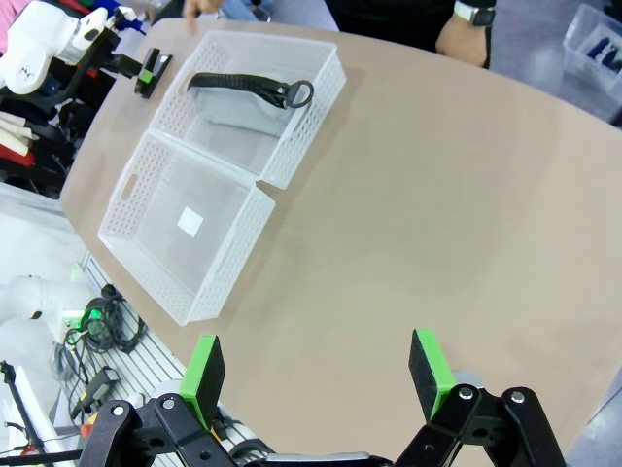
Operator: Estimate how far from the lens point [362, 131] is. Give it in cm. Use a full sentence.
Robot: From where the picture was taken, point [362, 131] is about 46.4cm away.
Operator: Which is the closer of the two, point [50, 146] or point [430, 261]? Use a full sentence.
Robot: Of point [50, 146] and point [430, 261], the one in front from the camera's view is point [430, 261].
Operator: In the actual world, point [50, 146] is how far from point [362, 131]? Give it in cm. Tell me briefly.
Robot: From point [50, 146] to point [362, 131] it is 284.9cm.
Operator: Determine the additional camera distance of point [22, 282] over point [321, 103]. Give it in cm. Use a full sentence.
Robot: The offset in depth of point [22, 282] relative to point [321, 103] is 22.5cm.
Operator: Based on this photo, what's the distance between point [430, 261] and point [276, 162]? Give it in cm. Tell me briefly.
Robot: The distance from point [430, 261] to point [276, 162] is 22.5cm.
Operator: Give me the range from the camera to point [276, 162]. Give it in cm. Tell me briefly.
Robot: The depth at point [276, 162] is 44.4cm.
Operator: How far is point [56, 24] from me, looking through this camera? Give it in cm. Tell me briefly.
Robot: The z-distance from the camera to point [56, 24] is 43.6cm.
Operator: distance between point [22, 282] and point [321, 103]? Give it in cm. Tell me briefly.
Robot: The straight-line distance between point [22, 282] and point [321, 103] is 84.0cm.
